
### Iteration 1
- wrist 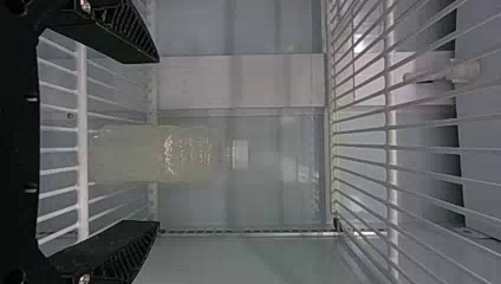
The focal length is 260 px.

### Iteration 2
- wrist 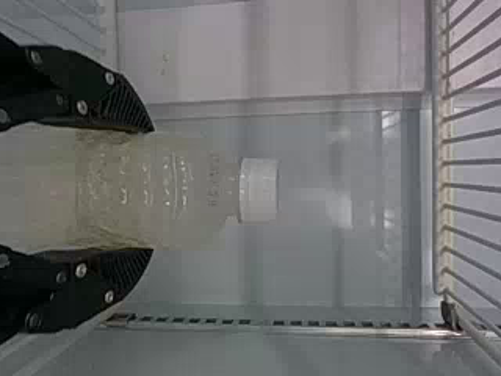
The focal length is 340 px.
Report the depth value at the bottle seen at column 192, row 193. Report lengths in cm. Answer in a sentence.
From the viewpoint of this photo, the bottle seen at column 192, row 193 is 15.3 centimetres away.
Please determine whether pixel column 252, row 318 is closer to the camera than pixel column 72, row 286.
no
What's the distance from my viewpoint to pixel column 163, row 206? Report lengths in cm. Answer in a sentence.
The distance between the lens and pixel column 163, row 206 is 15.1 centimetres.
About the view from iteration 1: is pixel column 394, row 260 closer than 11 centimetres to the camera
no
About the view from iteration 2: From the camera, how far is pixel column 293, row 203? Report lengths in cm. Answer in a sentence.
The estimated depth of pixel column 293, row 203 from the camera is 31.2 centimetres.
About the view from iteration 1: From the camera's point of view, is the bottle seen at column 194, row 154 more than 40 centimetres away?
no
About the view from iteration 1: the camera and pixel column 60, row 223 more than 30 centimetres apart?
yes
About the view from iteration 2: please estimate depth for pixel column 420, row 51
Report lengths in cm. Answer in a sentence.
Pixel column 420, row 51 lies at roughly 27.1 centimetres from the camera.
